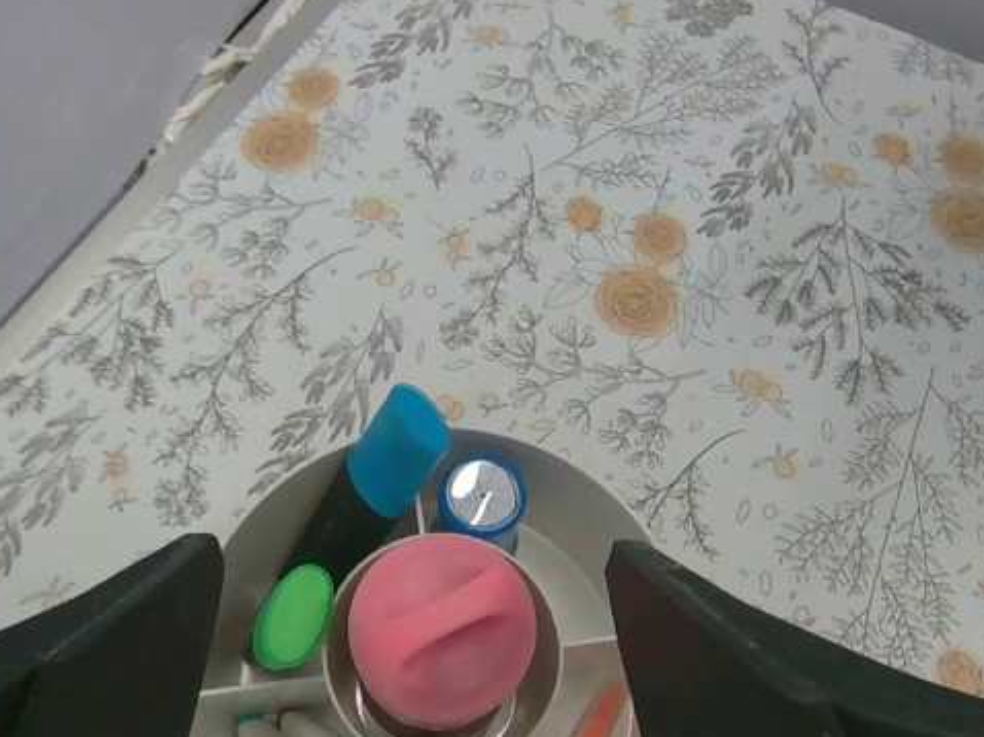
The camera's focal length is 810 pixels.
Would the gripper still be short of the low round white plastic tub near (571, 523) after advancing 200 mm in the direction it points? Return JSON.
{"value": false}
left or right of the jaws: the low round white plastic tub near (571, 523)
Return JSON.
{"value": "right"}
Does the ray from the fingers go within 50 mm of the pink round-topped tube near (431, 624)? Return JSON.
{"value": true}
